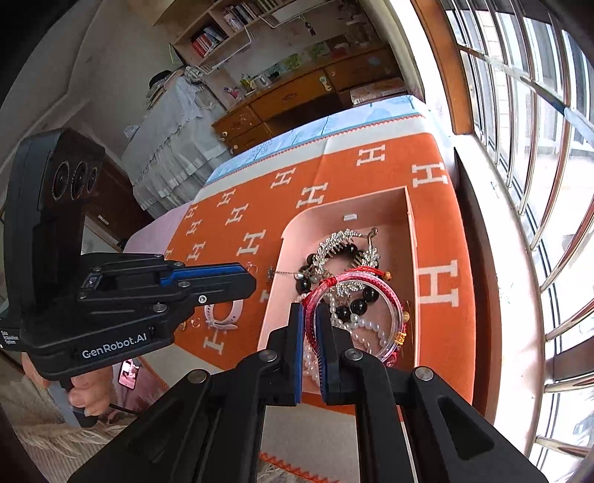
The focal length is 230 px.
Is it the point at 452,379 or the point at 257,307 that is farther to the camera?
the point at 257,307

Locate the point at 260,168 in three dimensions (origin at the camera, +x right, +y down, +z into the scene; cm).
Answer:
(-11.5, -21.3, 52.3)

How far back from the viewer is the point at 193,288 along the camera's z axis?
0.104 metres

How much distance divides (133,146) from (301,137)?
89.32 inches

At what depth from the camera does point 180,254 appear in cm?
50.5

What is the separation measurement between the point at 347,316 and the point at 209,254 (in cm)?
32.8

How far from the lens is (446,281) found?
0.184 meters

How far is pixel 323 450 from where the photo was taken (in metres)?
0.152

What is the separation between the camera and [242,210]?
44.8cm

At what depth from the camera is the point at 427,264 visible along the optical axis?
0.203 meters

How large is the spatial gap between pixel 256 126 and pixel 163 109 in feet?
2.965

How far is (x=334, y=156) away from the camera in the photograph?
388mm

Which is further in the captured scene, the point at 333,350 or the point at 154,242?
the point at 154,242

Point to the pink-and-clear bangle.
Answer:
(365,307)

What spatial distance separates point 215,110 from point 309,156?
1.480m

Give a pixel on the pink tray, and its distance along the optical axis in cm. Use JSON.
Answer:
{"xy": [411, 238], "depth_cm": 17.1}

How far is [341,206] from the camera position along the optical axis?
251 mm

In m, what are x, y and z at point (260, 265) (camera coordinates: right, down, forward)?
(-0.068, 0.014, 0.327)

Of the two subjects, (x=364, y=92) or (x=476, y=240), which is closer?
(x=476, y=240)
